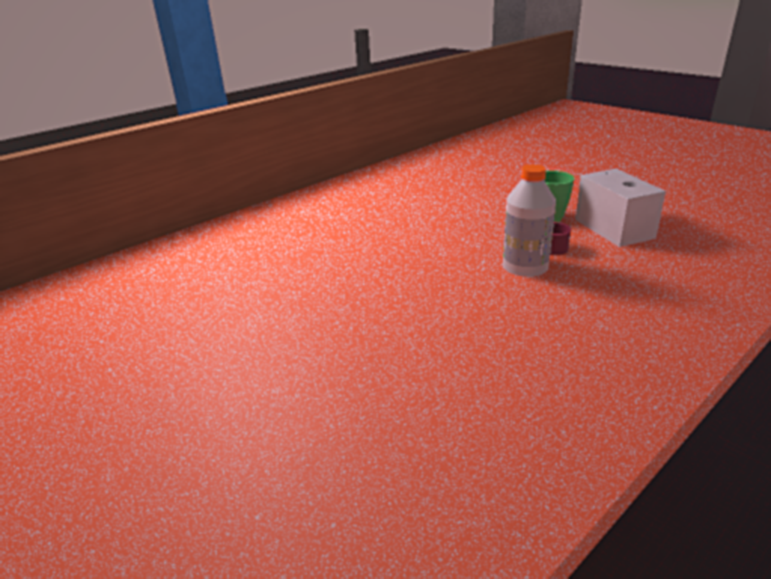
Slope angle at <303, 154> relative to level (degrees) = 90 degrees
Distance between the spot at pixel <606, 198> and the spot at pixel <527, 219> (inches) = 7.2 inches
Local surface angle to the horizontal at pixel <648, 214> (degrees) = 90 degrees
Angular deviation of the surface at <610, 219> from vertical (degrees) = 0 degrees
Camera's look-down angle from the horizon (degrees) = 31 degrees
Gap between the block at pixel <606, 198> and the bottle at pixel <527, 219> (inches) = 4.8 inches
